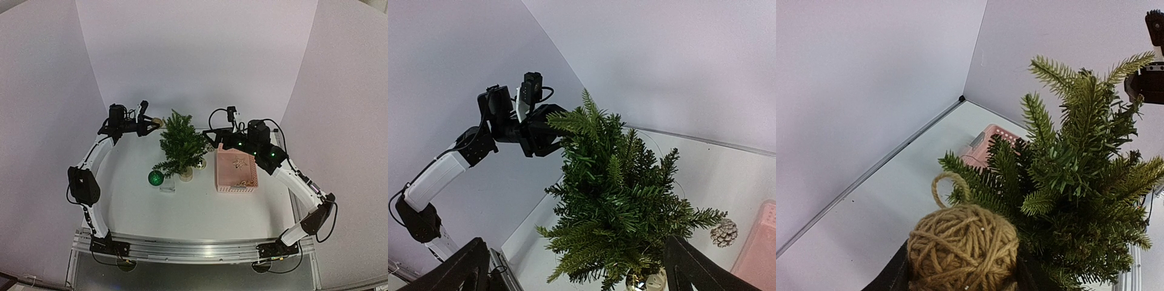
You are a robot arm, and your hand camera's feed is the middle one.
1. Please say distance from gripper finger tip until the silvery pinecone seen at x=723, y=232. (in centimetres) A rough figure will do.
My estimate: 24 centimetres.
